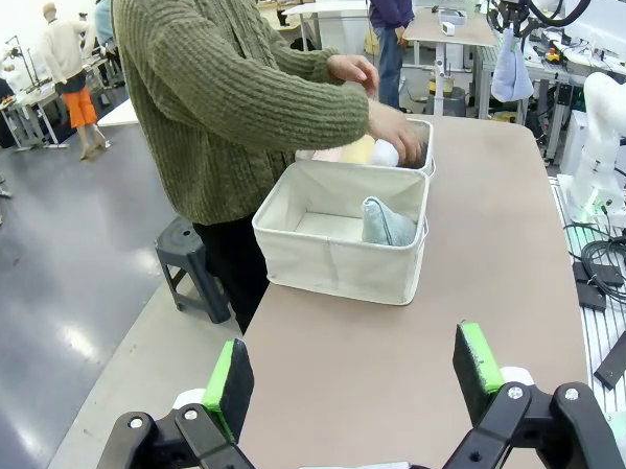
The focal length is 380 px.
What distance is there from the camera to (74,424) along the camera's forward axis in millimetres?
1346

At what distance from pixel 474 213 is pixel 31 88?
5118 mm

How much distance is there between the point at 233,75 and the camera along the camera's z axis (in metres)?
0.491

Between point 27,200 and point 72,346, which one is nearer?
point 72,346

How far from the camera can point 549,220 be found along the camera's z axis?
74.3 centimetres

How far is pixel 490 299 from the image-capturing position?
623 mm

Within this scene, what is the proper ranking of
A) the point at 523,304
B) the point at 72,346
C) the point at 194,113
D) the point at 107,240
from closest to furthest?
the point at 194,113 → the point at 523,304 → the point at 72,346 → the point at 107,240

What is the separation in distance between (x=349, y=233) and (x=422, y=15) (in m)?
2.379

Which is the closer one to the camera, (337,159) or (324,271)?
(324,271)

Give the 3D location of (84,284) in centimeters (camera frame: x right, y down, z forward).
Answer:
(-140.2, 30.8, 202.1)

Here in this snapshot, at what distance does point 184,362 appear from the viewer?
1582 mm

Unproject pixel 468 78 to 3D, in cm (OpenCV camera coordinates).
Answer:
(121.7, -121.6, 262.5)

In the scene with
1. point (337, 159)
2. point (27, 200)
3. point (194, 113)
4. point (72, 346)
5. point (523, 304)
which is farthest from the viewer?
point (27, 200)

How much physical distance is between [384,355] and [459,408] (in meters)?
0.148

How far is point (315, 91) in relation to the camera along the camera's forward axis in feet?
1.713

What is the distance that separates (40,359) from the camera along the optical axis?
1625 millimetres

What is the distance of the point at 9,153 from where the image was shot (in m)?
4.119

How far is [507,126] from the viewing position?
3.450 feet

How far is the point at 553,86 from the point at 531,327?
254.9 cm

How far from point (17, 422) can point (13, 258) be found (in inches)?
59.16

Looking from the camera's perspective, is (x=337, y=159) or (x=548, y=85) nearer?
(x=337, y=159)

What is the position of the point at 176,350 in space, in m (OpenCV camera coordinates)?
(-0.637, 0.540, 1.633)

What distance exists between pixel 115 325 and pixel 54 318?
1.599 ft
